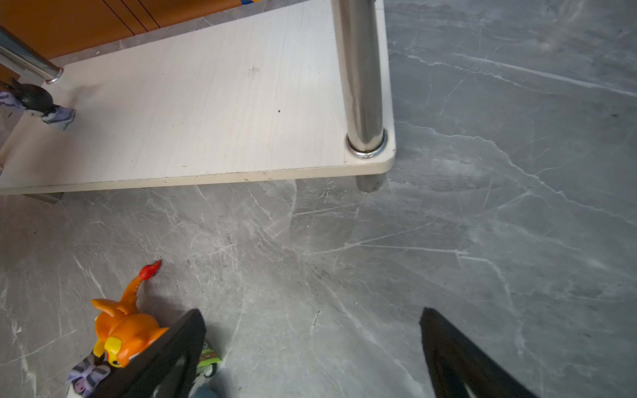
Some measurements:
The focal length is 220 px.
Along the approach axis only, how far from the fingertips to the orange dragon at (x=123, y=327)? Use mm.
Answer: About 61 millimeters.
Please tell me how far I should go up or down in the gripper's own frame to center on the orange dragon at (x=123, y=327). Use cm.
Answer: 9.5 centimeters down.
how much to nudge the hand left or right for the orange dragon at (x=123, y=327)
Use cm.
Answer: 16.4 centimeters to the left.
